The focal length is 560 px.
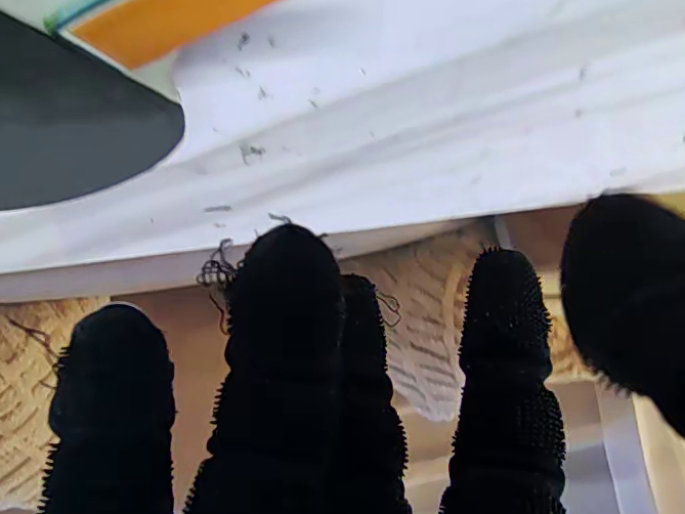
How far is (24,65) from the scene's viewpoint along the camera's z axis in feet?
0.526

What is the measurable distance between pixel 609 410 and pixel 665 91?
315 mm

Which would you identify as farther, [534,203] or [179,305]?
[179,305]

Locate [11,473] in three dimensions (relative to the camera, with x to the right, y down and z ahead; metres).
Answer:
(-0.265, 0.174, 0.437)

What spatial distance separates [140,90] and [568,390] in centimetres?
44.7

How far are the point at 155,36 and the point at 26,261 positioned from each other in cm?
24.0

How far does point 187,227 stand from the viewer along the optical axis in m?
0.342

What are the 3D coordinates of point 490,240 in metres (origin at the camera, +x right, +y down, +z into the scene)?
(0.144, -0.015, 0.544)

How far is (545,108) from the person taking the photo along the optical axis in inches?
10.91

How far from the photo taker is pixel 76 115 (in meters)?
0.189

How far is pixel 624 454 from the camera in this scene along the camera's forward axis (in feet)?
1.591

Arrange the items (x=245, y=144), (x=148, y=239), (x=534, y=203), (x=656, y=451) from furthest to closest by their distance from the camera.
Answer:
1. (x=656, y=451)
2. (x=534, y=203)
3. (x=148, y=239)
4. (x=245, y=144)

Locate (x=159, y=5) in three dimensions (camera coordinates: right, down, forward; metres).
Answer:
(-0.047, -0.064, 0.148)

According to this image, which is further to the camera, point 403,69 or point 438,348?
point 438,348

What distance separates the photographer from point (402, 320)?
50.5cm

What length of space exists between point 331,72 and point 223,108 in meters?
0.044

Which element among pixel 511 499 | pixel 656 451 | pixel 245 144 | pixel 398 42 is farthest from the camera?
pixel 656 451

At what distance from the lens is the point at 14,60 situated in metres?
0.158

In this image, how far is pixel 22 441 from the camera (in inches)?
17.53

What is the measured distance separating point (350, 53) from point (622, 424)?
440mm

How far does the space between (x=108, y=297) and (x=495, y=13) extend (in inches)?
16.03

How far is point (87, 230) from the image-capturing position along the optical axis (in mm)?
314
